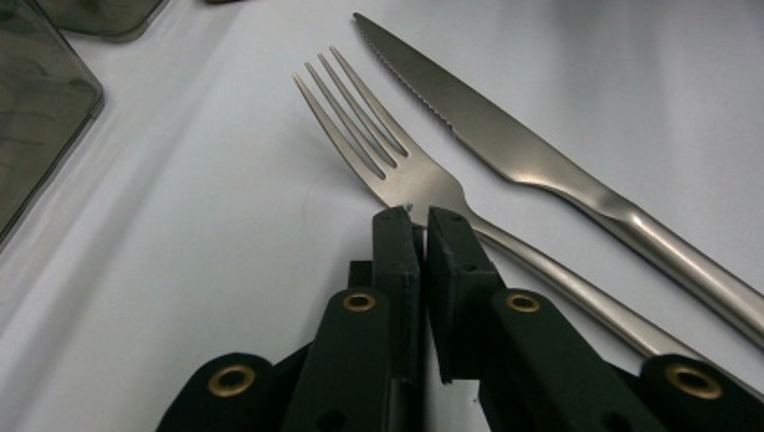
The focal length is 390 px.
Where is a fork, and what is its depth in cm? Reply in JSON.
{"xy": [409, 182], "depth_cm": 12.6}
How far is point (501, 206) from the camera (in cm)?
12.4
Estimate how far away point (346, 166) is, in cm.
12.9
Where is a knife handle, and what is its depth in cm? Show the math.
Position in the image: (723, 292)
Endpoints: (668, 277), (691, 247)
Span in the image = √((691 − 668)² + (277 − 247)²) = 38 px
Real span ≈ 1.1 cm
Distance from the camera = focal length × real span / span in the image = 390 × 1.1 / 38 = 11.3 cm
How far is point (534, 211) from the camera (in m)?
0.124
